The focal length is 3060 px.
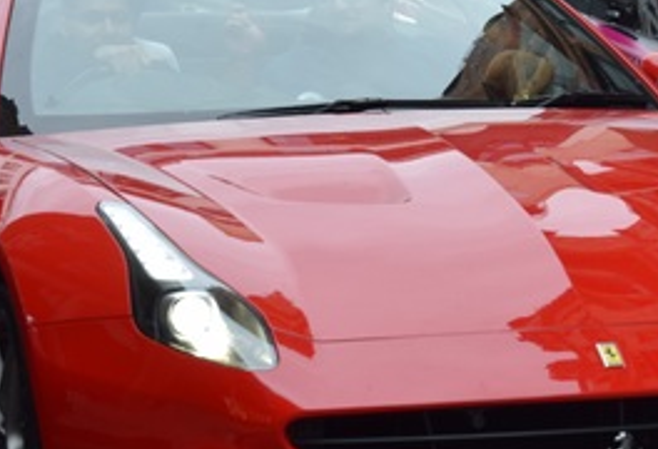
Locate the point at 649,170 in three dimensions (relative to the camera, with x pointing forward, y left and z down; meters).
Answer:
(5.85, -0.61, -0.10)

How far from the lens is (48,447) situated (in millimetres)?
5324

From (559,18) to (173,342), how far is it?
2.05m

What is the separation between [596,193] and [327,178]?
50 cm

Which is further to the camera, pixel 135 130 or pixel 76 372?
pixel 135 130

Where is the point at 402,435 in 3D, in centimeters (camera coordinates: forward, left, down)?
(506, -12, 35)

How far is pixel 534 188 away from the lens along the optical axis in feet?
18.7

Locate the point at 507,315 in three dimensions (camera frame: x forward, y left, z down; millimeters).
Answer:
(5212, -304, 155)

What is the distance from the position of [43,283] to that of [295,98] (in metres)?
1.15

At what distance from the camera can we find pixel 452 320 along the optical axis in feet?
17.0

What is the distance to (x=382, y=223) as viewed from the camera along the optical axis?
548cm

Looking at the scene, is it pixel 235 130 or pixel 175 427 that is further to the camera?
pixel 235 130

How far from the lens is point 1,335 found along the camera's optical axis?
5.70m

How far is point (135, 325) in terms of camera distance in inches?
206

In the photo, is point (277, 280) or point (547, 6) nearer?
point (277, 280)

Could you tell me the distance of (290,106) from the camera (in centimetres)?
639

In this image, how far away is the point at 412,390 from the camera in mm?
5044

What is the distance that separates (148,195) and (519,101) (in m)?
1.18

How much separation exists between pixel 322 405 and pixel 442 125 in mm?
1286

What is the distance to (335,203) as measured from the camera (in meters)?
5.57

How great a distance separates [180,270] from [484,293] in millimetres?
526
